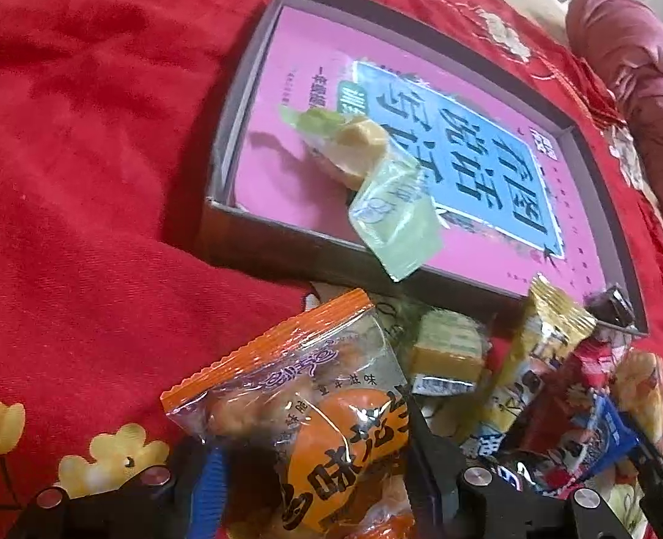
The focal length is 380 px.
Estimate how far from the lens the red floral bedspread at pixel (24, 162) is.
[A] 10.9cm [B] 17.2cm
A
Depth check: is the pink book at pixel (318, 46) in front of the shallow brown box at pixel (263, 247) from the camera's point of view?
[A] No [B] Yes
A
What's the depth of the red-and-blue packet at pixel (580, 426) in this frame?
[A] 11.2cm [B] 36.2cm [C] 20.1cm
A
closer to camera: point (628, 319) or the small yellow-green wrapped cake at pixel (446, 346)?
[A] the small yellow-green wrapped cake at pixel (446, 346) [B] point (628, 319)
A
